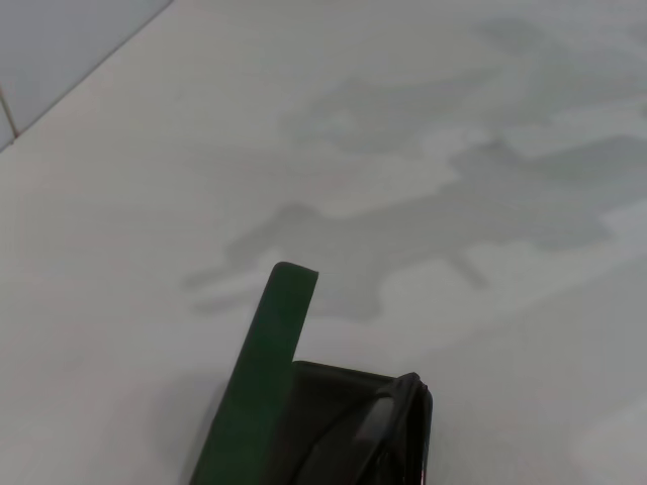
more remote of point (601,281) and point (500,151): Point (500,151)
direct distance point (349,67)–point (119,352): 0.290 m
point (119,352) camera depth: 0.286 m
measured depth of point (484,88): 0.454 m
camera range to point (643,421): 0.260 m
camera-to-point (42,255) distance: 0.331 m
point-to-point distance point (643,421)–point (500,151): 0.194 m
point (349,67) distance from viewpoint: 0.476 m
